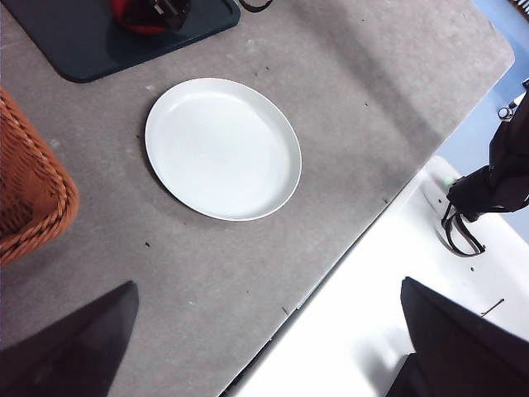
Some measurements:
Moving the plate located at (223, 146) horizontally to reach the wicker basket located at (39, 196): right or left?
left
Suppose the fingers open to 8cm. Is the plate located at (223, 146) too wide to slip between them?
yes
